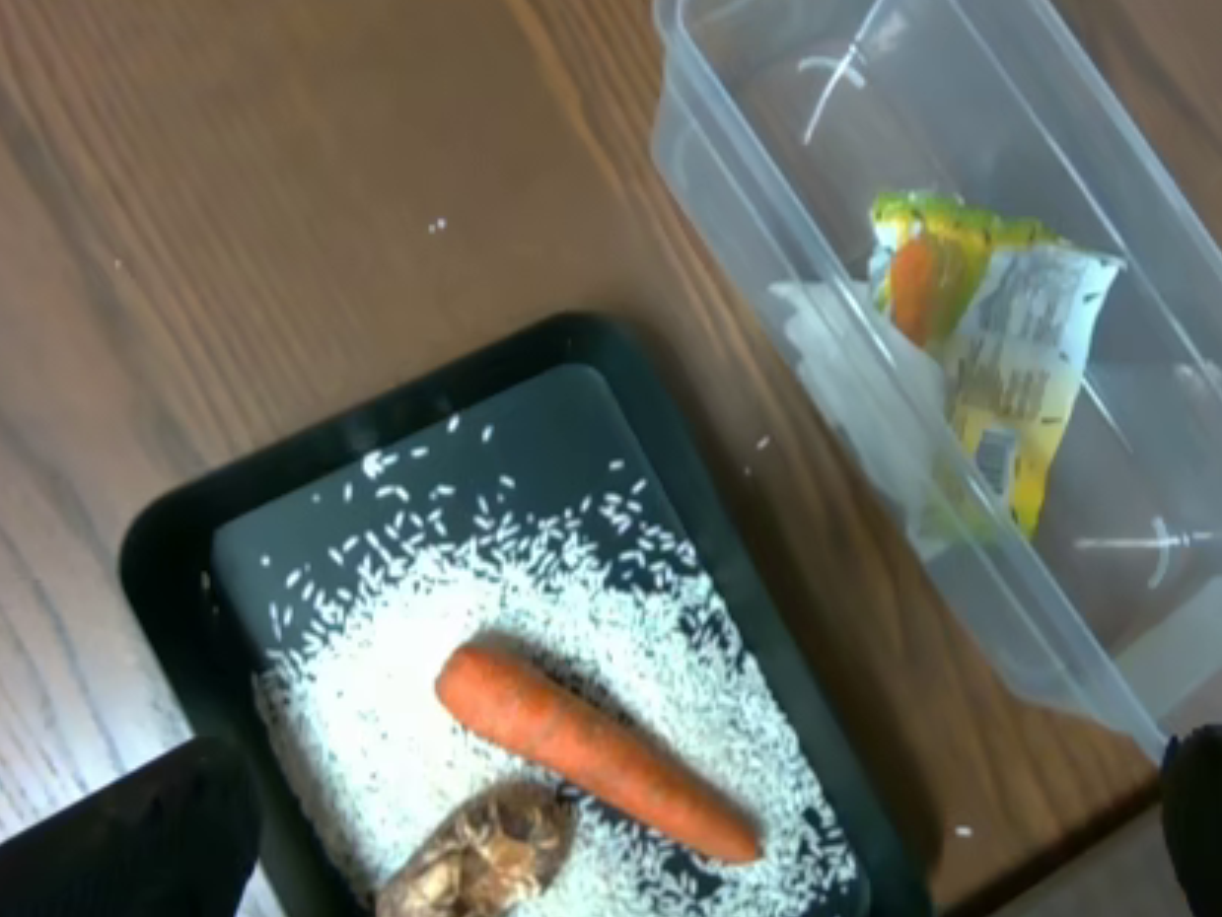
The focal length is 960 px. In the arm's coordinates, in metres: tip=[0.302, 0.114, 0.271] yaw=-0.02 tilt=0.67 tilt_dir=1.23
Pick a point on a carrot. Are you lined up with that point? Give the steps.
Carrot: pixel (501, 696)
Spot straight below the gripper: (528, 652)
Error right in the image ≈ -0.011 m
Error up in the image ≈ -0.013 m
Image right, in the arm's axes = (cos(yaw), sin(yaw)) = (cos(-0.02), sin(-0.02)) = (1.000, -0.020)
Image up, in the arm's axes = (-sin(yaw), cos(yaw)) = (0.020, 1.000)
Move = error right × image right + error up × image up = -0.011 × (1.000, -0.020) + (-0.013) × (0.020, 1.000) = (-0.011, -0.013) m
Target = tip + move = (0.302, 0.114) + (-0.011, -0.013) = (0.291, 0.101) m
Distance to move = √((-0.011)² + (-0.013)²) = 0.017 m
Lined up (within 0.02 m)? 0.017 < 0.02, so yes
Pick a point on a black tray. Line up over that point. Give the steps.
Black tray: pixel (211, 631)
Spot straight below the gripper: (528, 652)
Error right in the image ≈ -0.111 m
Error up in the image ≈ 0.007 m
Image right, in the arm's axes = (cos(yaw), sin(yaw)) = (cos(-0.02), sin(-0.02)) = (1.000, -0.020)
Image up, in the arm's axes = (-sin(yaw), cos(yaw)) = (0.020, 1.000)
Move = error right × image right + error up × image up = -0.111 × (1.000, -0.020) + 0.007 × (0.020, 1.000) = (-0.111, 0.009) m
Target = tip + move = (0.302, 0.114) + (-0.111, 0.009) = (0.191, 0.123) m
Distance to move = √((-0.111)² + 0.009²) = 0.111 m
Lined up to begin with (within 0.02 m)? 0.111 ≥ 0.02, so no
